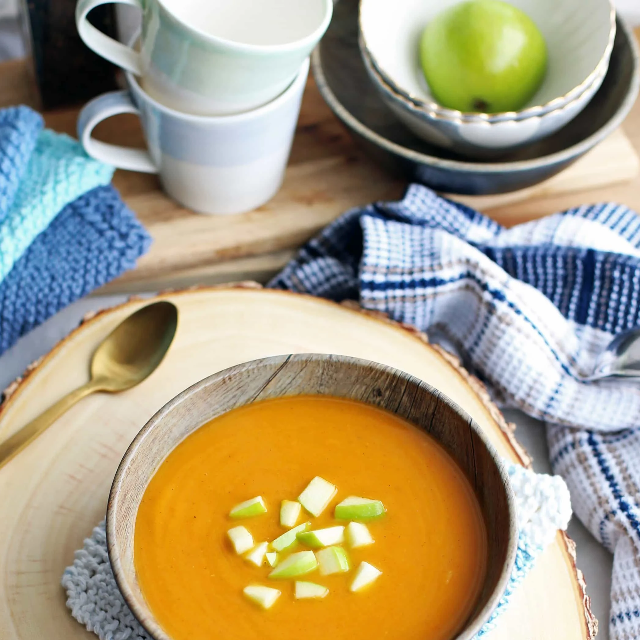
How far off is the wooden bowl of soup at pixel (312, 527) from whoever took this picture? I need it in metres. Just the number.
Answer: 0.583
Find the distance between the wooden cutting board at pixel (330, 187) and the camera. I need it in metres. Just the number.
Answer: 0.780
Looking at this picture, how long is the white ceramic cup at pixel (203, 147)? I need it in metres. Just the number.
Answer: 0.104
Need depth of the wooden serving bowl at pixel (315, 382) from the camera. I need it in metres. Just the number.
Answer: 0.610
